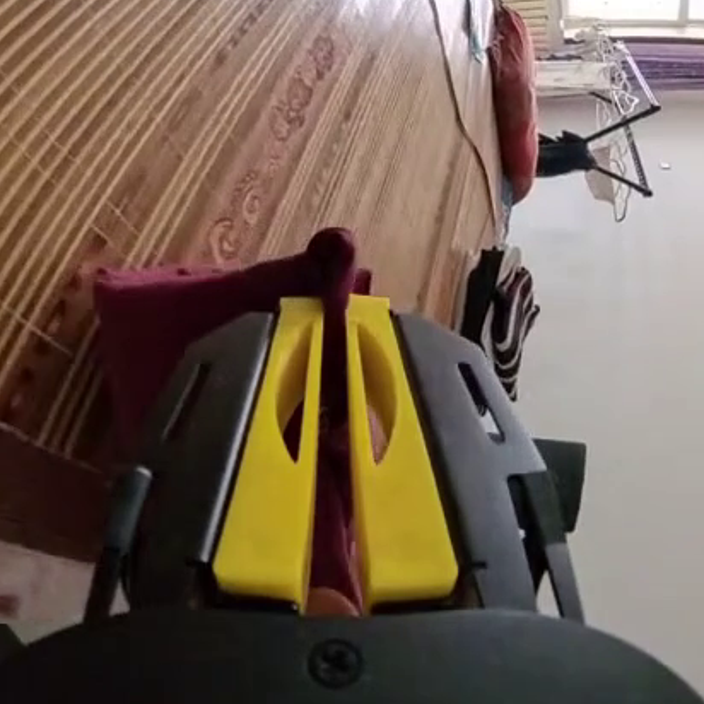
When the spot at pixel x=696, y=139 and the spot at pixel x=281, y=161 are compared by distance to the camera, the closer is the spot at pixel x=281, y=161.
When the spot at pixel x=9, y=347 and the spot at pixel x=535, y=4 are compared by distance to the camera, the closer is the spot at pixel x=9, y=347.
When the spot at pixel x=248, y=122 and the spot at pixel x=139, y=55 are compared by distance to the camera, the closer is the spot at pixel x=139, y=55.
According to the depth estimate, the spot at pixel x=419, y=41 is 118.5 cm from the camera.
